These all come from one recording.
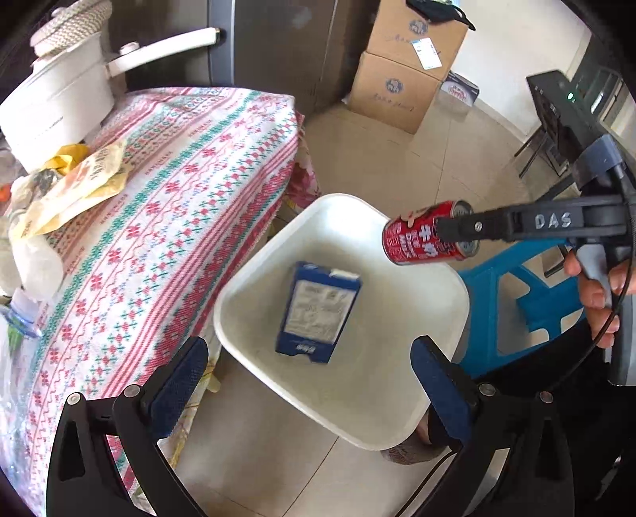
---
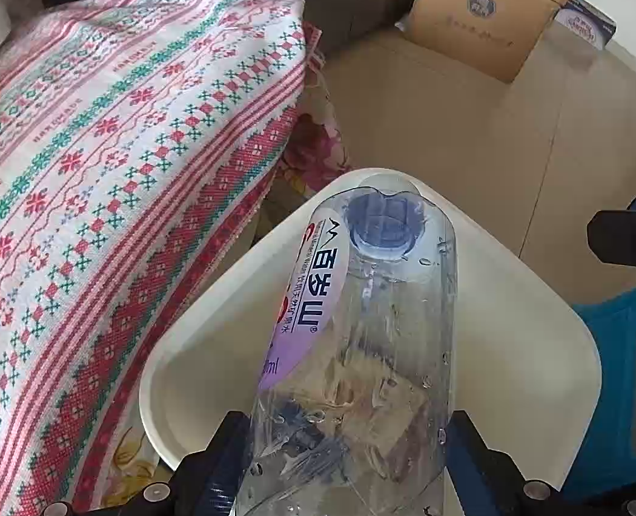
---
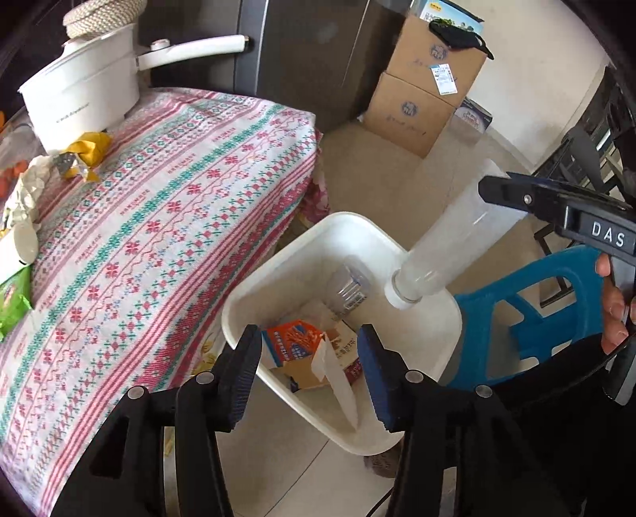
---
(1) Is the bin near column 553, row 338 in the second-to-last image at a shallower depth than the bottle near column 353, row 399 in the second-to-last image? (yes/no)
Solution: no
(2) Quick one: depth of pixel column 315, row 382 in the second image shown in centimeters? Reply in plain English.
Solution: The distance between the lens and pixel column 315, row 382 in the second image shown is 9.2 centimetres.
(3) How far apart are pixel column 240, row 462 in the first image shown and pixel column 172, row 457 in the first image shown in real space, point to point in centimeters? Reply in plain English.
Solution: From pixel column 240, row 462 in the first image shown to pixel column 172, row 457 in the first image shown it is 26.2 centimetres.
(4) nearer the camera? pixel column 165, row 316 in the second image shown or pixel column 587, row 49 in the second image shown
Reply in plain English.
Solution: Between pixel column 165, row 316 in the second image shown and pixel column 587, row 49 in the second image shown, the one that comes first in depth is pixel column 165, row 316 in the second image shown.
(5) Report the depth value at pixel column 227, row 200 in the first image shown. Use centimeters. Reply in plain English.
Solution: Along the camera's viewing axis, pixel column 227, row 200 in the first image shown is 19.6 centimetres out.
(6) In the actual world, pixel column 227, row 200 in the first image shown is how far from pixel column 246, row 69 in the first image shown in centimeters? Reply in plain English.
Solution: Measured point to point, pixel column 227, row 200 in the first image shown and pixel column 246, row 69 in the first image shown are 39.7 centimetres apart.
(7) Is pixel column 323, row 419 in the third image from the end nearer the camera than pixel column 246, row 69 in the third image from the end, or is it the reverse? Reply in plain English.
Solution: Weighing pixel column 323, row 419 in the third image from the end against pixel column 246, row 69 in the third image from the end for camera distance, the nearer is pixel column 323, row 419 in the third image from the end.
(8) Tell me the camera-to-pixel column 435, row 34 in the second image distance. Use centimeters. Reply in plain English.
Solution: The distance between the lens and pixel column 435, row 34 in the second image is 85.7 centimetres.
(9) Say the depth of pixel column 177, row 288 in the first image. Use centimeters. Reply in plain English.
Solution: Pixel column 177, row 288 in the first image sits 16.3 centimetres from the camera.
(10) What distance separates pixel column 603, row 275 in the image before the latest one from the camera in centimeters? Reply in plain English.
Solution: The estimated depth of pixel column 603, row 275 in the image before the latest one from the camera is 58.8 centimetres.
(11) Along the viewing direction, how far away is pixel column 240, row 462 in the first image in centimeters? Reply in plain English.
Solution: Pixel column 240, row 462 in the first image has a depth from the camera of 34.3 centimetres.
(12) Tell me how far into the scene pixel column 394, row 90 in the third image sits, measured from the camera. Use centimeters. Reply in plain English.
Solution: The range from the camera to pixel column 394, row 90 in the third image is 76.1 centimetres.
